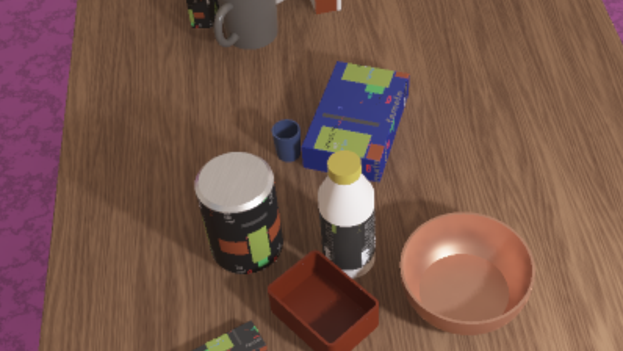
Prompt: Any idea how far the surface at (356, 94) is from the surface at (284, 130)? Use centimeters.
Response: 9 cm.

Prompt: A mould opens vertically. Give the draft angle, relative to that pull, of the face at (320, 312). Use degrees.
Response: 90°.

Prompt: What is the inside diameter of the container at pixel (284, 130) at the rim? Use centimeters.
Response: 3 cm.

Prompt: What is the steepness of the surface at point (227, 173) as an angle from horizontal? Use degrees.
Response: 0°.

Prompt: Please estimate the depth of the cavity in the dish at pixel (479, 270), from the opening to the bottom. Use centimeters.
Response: 4 cm.

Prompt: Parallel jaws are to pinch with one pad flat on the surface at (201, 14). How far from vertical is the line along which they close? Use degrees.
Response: 90°.

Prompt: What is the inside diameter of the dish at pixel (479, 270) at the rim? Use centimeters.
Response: 12 cm.

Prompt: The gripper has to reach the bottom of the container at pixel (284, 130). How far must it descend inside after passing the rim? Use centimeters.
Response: 3 cm.

